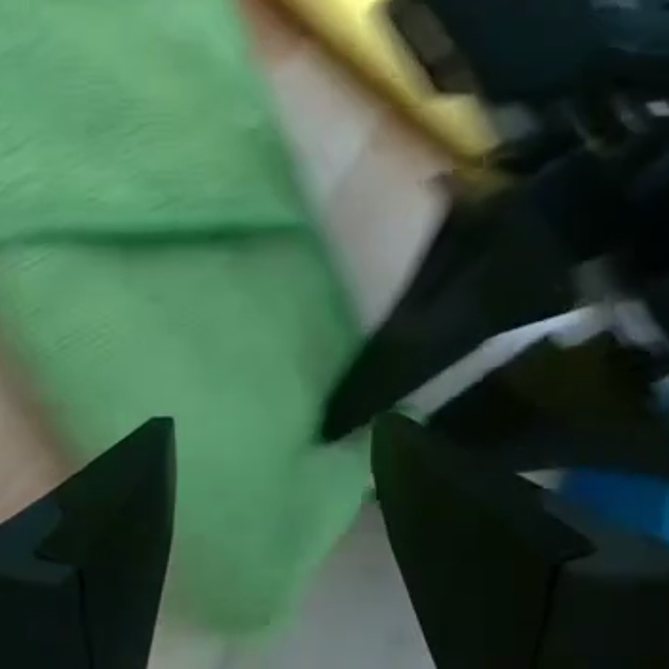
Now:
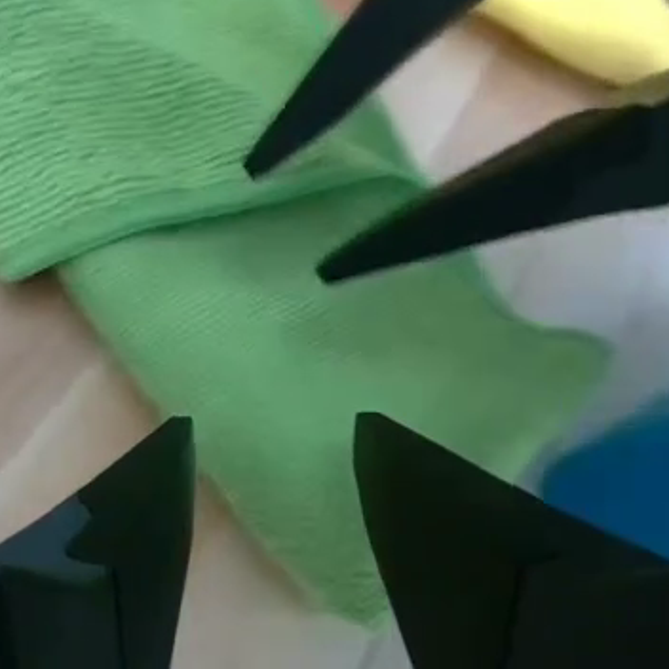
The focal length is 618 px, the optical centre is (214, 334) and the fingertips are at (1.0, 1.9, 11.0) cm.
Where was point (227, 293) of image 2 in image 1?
[130, 313]
